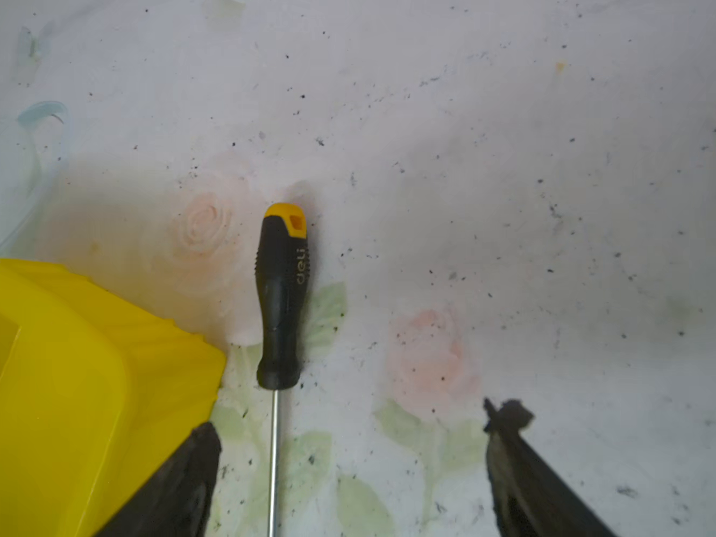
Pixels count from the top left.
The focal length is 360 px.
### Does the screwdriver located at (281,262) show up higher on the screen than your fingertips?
yes

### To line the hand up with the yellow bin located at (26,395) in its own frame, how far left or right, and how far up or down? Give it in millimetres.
213 mm left, 110 mm down

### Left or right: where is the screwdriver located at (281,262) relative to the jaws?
left

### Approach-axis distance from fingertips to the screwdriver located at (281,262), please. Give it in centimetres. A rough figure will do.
about 9 cm

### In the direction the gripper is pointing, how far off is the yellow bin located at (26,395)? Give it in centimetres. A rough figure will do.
about 11 cm

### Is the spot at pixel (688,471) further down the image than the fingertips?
yes

